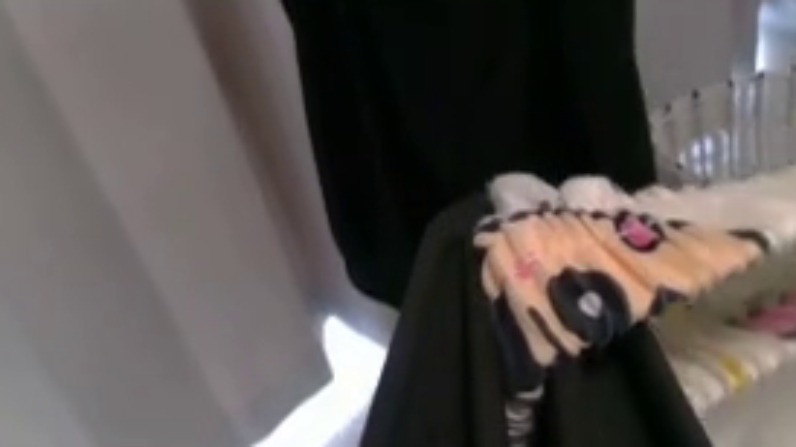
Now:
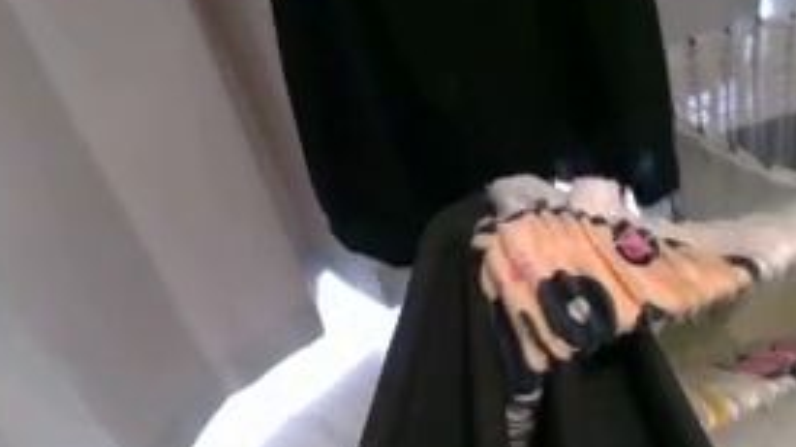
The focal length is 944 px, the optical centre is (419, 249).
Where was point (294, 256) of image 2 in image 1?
[302, 301]
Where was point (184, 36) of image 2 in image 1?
[199, 92]
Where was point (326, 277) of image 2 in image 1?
[332, 322]
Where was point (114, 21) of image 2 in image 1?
[131, 79]
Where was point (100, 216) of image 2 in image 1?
[114, 268]
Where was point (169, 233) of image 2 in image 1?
[182, 284]
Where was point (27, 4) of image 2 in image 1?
[47, 63]
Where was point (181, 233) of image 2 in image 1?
[193, 284]
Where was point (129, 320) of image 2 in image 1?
[141, 371]
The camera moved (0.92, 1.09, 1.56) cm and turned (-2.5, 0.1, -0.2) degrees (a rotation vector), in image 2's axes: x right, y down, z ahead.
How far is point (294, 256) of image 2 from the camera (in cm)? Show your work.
Same point in image 1: (302, 301)
Lens distortion: small
Corrected for the turn = (302, 301) rotated by (2.5, -0.1, 0.2) degrees = (300, 259)
Parallax in x = 300 - 294 = 6 px, too small to triangulate
Depth: about 133.2 cm
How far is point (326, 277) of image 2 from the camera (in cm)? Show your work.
Same point in image 1: (332, 322)
Lens distortion: small
Corrected for the turn = (332, 322) rotated by (2.5, -0.1, 0.2) degrees = (330, 280)
Parallax in x = 330 - 326 = 4 px, too small to triangulate
Depth: about 138.1 cm
